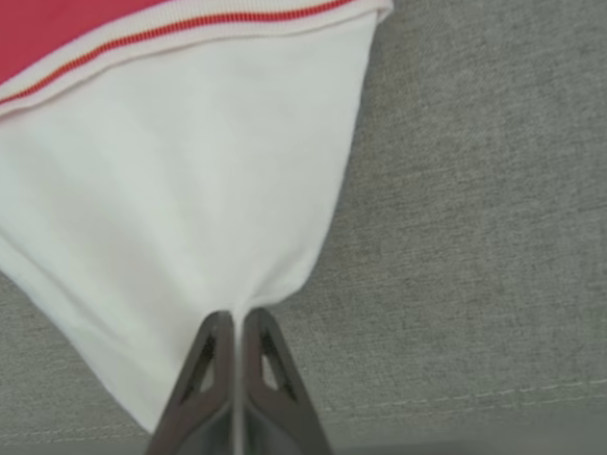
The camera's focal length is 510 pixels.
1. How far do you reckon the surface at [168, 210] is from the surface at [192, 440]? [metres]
0.071 m
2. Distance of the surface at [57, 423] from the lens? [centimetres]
18.6 cm
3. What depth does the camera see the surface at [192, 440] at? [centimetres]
6.7 cm
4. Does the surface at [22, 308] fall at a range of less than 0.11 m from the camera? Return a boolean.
False
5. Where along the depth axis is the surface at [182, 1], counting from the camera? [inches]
5.4 in
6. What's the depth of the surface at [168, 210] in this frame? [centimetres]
12.6 cm
